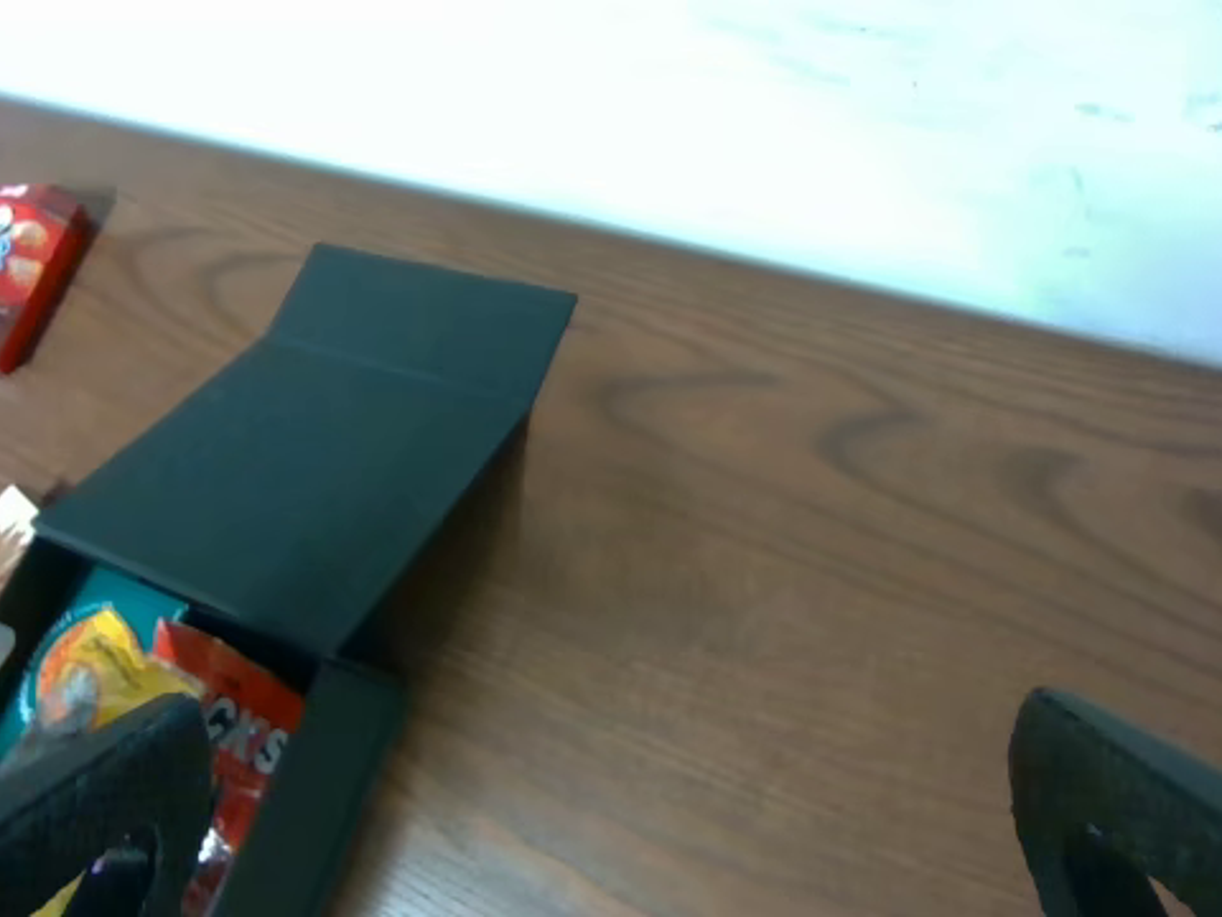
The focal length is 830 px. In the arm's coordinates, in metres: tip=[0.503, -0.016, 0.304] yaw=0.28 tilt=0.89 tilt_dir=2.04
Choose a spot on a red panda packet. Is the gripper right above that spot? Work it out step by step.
Red panda packet: at (253, 704)
Spot straight below the gripper: (756, 819)
Offset right in the image: about -0.232 m
Offset up in the image: about 0.049 m
Image right, in the arm's axes = (cos(yaw), sin(yaw)) = (cos(0.28), sin(0.28)) = (0.961, 0.276)
Image up, in the arm's axes = (-sin(yaw), cos(yaw)) = (-0.276, 0.961)
Move = offset right * image right + offset up * image up = -0.232 * (0.961, 0.276) + 0.049 * (-0.276, 0.961) = (-0.236, -0.017) m
Goal = tip + move = (0.503, -0.016) + (-0.236, -0.017) = (0.267, -0.033) m
Distance to move = sqrt((-0.236)^2 + (-0.017)^2) = 0.237 m
Lined up (within 0.02 m)? 0.237 >= 0.02, so no
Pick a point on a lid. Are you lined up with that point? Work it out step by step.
Lid: at (268, 505)
Spot straight below the gripper: (756, 819)
Offset right in the image: about -0.236 m
Offset up in the image: about 0.147 m
Image right, in the arm's axes = (cos(yaw), sin(yaw)) = (cos(0.28), sin(0.28)) = (0.961, 0.276)
Image up, in the arm's axes = (-sin(yaw), cos(yaw)) = (-0.276, 0.961)
Move = offset right * image right + offset up * image up = -0.236 * (0.961, 0.276) + 0.147 * (-0.276, 0.961) = (-0.267, 0.076) m
Goal = tip + move = (0.503, -0.016) + (-0.267, 0.076) = (0.236, 0.060) m
Distance to move = sqrt((-0.267)^2 + 0.076^2) = 0.278 m
Lined up (within 0.02 m)? 0.278 >= 0.02, so no
